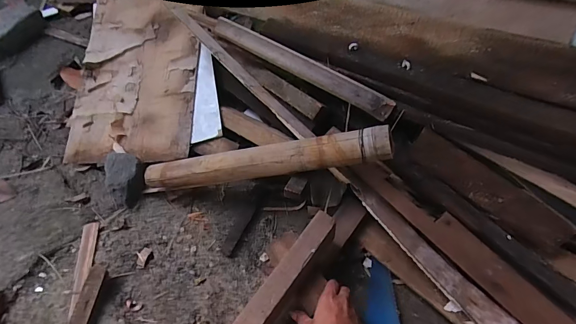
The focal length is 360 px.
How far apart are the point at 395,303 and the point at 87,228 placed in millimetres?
675

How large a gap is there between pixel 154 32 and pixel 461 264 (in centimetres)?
92.2

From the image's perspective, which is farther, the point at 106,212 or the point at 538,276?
the point at 106,212

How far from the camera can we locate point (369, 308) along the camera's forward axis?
0.699 meters

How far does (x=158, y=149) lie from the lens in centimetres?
86.4

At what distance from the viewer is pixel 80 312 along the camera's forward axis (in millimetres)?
665

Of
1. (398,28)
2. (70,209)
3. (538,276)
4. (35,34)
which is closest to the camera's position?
(538,276)

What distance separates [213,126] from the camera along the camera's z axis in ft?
2.839

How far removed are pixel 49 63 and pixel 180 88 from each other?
1.620 feet

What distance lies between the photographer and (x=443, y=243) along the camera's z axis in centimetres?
66.7

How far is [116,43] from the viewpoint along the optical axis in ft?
3.196

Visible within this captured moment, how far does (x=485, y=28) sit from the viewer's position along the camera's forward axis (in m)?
0.676

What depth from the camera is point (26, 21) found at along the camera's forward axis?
1.113m

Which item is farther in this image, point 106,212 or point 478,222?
point 106,212

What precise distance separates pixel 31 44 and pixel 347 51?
995 millimetres

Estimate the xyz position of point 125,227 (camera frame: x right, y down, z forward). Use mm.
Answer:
(-363, 147, 795)

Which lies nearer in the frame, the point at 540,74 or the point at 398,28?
the point at 540,74

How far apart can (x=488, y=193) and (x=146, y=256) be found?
2.309ft

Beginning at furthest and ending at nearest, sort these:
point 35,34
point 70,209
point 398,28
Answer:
point 35,34 → point 70,209 → point 398,28

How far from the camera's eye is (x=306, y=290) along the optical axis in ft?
2.036

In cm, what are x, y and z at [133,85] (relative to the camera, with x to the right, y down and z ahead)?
(-40.4, -19.9, 92.9)

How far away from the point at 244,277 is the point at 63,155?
22.37 inches

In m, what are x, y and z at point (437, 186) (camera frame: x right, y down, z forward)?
(0.289, 0.048, 0.688)
